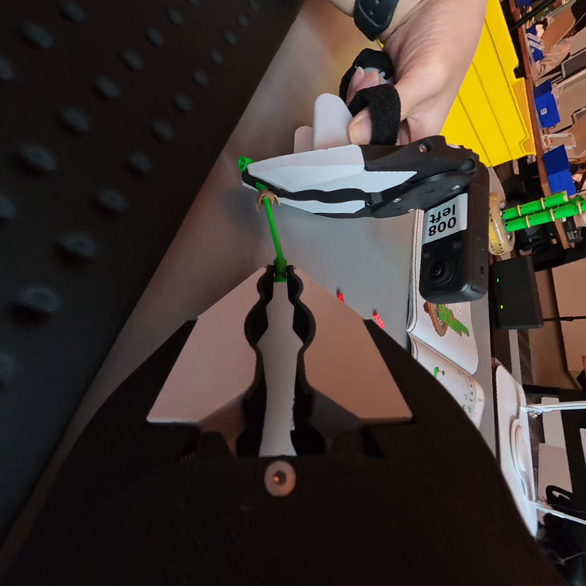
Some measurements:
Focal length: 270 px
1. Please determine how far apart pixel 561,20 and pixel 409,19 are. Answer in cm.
394.3cm
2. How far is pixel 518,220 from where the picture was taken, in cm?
41.5cm
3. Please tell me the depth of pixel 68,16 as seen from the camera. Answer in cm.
10.1cm
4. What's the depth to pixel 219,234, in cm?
15.4cm
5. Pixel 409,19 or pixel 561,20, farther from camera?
Pixel 561,20
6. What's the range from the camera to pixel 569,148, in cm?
192.8cm
